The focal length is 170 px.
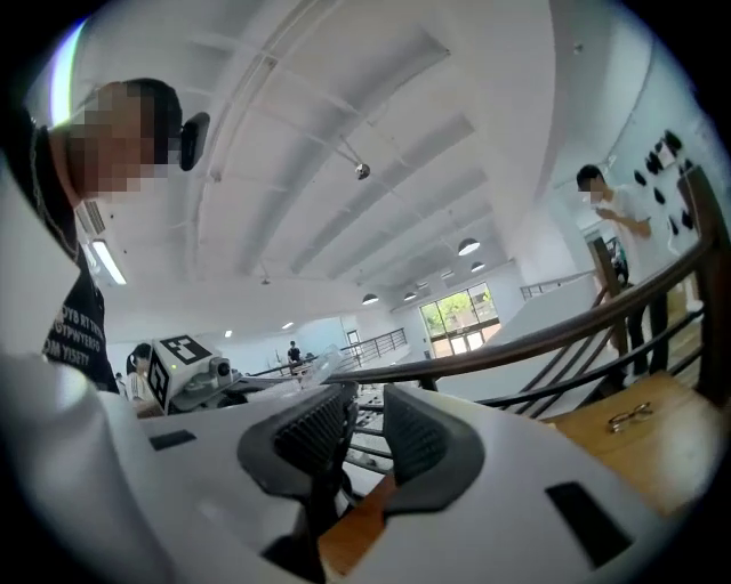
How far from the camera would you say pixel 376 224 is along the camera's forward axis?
4.03m

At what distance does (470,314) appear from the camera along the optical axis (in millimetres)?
5537

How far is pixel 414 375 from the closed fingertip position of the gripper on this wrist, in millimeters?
740

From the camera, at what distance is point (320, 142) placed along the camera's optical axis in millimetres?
1370

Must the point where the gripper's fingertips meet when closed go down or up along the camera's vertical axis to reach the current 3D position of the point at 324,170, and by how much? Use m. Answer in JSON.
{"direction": "up", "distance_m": 2.029}

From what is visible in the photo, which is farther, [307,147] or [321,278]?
[321,278]

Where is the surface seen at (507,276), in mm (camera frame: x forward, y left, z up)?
(4969, -4931, 725)

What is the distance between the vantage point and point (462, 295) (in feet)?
18.36

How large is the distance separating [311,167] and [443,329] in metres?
6.04

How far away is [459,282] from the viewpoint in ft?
18.48

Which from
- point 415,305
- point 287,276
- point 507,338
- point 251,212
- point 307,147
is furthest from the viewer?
point 415,305

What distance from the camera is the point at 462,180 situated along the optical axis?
316.0cm

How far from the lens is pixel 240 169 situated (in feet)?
5.47

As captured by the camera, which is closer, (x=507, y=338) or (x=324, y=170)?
(x=507, y=338)

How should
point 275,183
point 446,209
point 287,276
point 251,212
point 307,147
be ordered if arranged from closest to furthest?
point 307,147
point 275,183
point 251,212
point 446,209
point 287,276

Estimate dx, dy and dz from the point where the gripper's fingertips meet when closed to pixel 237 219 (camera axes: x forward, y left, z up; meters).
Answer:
(2.322, 2.208, 1.402)

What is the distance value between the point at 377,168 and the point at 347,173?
531mm

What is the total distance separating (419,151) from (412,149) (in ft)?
0.48

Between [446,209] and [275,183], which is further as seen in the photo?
[446,209]

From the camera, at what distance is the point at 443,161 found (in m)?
2.57

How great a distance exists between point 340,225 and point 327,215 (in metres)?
0.41

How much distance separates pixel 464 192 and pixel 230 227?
490.8cm

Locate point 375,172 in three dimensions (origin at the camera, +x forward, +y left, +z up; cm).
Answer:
(263.2, -17.2, 218.6)

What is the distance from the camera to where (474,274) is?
5403 millimetres

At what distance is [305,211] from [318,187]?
0.60 m

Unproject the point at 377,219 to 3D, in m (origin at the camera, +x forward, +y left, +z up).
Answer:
(3.879, -0.288, 1.853)

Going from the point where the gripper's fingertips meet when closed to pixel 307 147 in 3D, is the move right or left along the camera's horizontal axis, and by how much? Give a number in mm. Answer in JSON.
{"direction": "left", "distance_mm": 760}
